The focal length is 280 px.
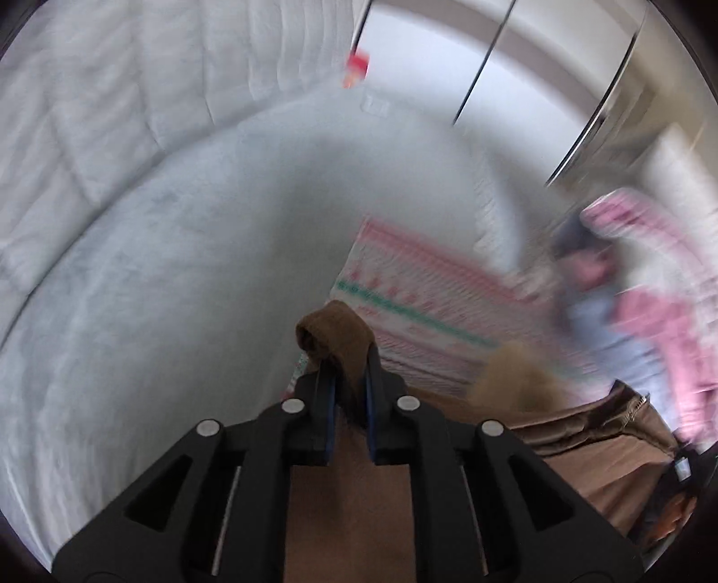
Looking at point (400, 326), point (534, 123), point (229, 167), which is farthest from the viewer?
point (534, 123)

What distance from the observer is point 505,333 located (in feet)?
1.171

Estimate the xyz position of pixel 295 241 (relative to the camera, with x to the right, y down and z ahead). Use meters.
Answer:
(-0.069, -0.054, 0.351)

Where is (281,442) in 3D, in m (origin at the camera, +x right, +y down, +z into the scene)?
(-0.018, 0.042, 0.063)

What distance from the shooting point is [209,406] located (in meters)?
0.214

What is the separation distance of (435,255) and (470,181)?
14.51 inches

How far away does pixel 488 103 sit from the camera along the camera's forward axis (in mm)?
1360

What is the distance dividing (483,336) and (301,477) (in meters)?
0.291

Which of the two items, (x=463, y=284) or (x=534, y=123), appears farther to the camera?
(x=534, y=123)

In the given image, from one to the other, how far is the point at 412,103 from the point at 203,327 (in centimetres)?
116.8

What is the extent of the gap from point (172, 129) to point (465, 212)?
58.3 centimetres

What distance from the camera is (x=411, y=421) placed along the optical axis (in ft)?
0.232

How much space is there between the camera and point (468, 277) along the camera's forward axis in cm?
42.0

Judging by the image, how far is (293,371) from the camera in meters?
0.260

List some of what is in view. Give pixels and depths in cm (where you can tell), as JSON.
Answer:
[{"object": "patterned blanket", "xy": [404, 305], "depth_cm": 34.6}, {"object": "quilted white cover", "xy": [111, 111]}, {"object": "pale grey bed sheet", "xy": [156, 292], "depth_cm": 25.1}]

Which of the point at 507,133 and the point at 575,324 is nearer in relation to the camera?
the point at 575,324

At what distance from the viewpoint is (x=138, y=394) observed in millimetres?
191

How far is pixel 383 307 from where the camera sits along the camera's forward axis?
1.095 feet
